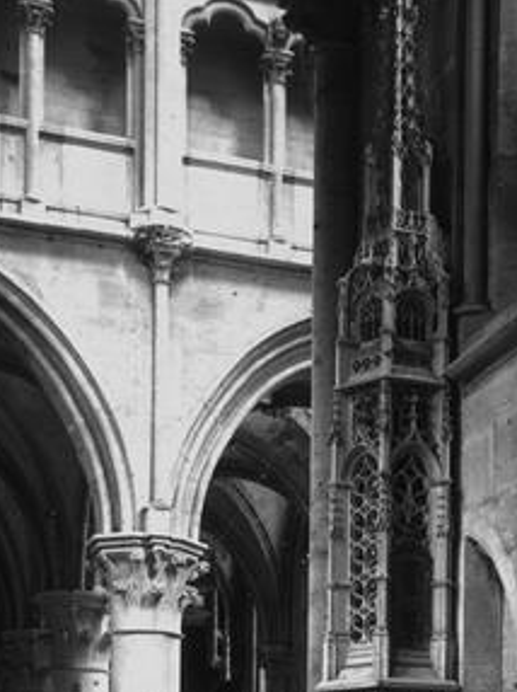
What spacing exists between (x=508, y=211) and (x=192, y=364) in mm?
12605

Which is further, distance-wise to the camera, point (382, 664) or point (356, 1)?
point (356, 1)

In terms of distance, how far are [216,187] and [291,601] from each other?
1151cm

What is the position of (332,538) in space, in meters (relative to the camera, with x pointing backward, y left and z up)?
(-13.13, -0.45, -1.17)

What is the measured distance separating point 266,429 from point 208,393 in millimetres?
6772

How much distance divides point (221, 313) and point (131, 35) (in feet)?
11.0

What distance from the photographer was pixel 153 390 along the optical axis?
24.9 meters

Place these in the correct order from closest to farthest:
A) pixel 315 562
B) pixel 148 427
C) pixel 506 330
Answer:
1. pixel 506 330
2. pixel 315 562
3. pixel 148 427

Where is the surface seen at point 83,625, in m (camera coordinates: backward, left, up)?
(-29.43, 2.39, -3.81)

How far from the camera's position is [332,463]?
13.2 meters

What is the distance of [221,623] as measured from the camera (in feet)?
131

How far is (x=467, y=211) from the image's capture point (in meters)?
13.0

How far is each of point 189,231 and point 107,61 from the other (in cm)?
222

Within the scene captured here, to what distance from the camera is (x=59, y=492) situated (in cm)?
3026

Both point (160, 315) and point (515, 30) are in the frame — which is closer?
point (515, 30)

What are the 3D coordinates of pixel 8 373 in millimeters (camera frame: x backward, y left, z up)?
(-28578, 3287, -370)

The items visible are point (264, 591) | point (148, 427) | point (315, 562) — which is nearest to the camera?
point (315, 562)

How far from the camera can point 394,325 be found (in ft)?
42.3

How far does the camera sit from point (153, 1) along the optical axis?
2501 centimetres

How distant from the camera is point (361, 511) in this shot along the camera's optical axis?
12797 millimetres

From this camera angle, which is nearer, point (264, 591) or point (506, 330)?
point (506, 330)

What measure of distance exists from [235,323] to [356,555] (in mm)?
12614

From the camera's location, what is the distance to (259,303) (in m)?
25.5
